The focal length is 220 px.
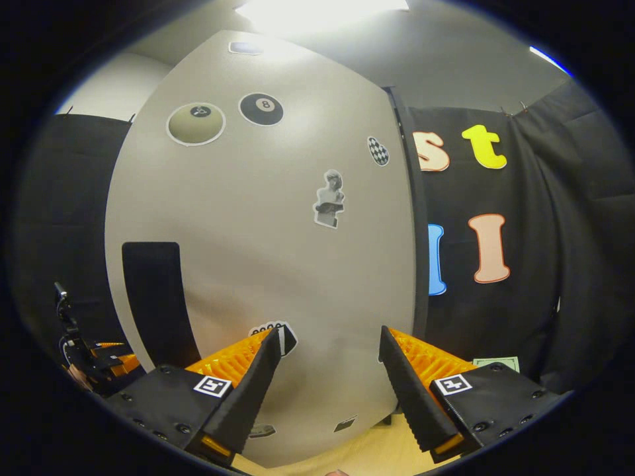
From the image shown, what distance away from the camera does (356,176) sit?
8.47 inches

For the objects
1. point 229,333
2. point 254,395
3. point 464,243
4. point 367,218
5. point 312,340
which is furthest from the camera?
point 464,243

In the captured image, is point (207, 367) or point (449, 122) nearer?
point (207, 367)

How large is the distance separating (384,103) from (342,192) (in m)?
0.247

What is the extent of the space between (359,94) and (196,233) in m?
0.304

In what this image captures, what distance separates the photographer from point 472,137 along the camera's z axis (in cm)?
65.0

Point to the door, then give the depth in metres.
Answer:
[262,251], 0.149 metres

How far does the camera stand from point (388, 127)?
0.272 meters

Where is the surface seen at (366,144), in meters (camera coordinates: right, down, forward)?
(0.058, -0.131, 0.232)

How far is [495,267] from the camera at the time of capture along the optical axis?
57.2 centimetres

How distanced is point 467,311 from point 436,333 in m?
0.156

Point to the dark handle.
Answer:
[158,305]

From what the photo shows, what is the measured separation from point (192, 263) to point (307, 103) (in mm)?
204

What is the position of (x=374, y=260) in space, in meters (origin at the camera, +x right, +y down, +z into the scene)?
(0.061, 0.027, 0.222)

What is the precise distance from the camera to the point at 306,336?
163 millimetres

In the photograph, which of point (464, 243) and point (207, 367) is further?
point (464, 243)

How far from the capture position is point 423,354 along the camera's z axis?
0.093 metres

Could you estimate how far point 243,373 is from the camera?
3.18 inches

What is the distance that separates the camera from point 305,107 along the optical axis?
18.2 centimetres
